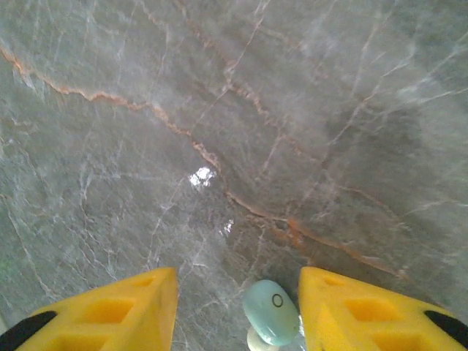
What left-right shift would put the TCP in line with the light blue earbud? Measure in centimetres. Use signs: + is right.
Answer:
1.1
